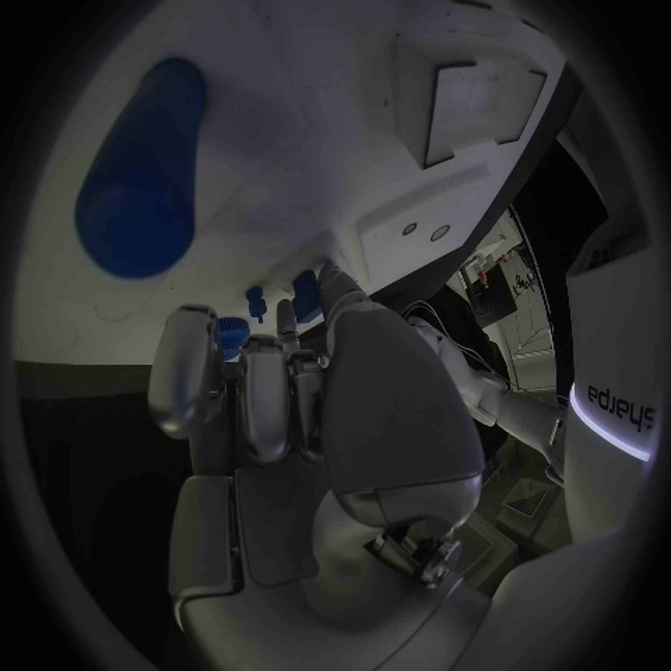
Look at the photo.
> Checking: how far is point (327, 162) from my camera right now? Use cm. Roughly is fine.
7 cm.
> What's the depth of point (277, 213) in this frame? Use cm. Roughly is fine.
8 cm.
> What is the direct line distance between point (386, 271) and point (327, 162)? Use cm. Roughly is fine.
15 cm.
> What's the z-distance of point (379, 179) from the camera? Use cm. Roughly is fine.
9 cm.
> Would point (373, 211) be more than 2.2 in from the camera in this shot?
Yep.
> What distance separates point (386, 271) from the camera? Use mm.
203 mm.
